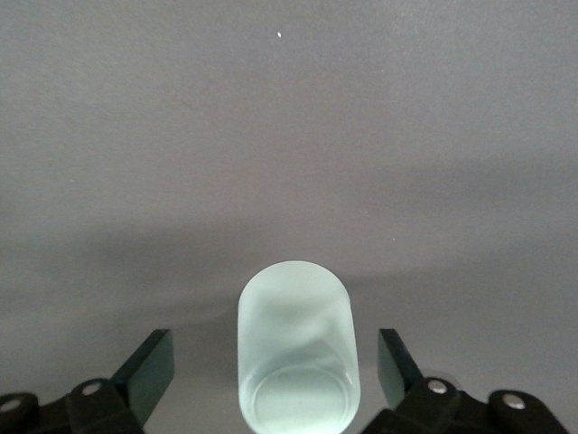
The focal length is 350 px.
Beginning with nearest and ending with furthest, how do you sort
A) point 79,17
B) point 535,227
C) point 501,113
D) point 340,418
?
point 340,418 < point 79,17 < point 501,113 < point 535,227

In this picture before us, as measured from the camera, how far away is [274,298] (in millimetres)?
201

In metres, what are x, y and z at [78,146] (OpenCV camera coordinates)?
(-0.127, -0.043, 0.207)

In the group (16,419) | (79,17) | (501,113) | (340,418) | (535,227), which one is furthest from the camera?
(535,227)

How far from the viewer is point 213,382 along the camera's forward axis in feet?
0.830

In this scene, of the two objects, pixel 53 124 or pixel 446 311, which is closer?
pixel 53 124

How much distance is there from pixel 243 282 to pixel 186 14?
16.4 cm

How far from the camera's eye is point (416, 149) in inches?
8.66

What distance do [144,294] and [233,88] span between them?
0.145 meters

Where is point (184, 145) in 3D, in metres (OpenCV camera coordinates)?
(-0.064, -0.044, 0.211)

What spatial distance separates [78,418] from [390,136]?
201 millimetres

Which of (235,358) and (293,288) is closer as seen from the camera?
(293,288)

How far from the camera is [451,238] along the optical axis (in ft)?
0.776

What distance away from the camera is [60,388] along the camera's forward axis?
9.72 inches

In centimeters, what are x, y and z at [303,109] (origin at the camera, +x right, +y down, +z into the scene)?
(0.7, -6.5, 20.9)

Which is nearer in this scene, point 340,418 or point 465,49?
point 340,418

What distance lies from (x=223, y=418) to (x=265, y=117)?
220 mm

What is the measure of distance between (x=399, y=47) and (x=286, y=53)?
0.067m

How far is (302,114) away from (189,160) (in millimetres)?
74

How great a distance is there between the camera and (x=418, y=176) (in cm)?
22.4

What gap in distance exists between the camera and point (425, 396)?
99mm

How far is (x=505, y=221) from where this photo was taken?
0.236 meters

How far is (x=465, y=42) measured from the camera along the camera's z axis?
20.6 centimetres
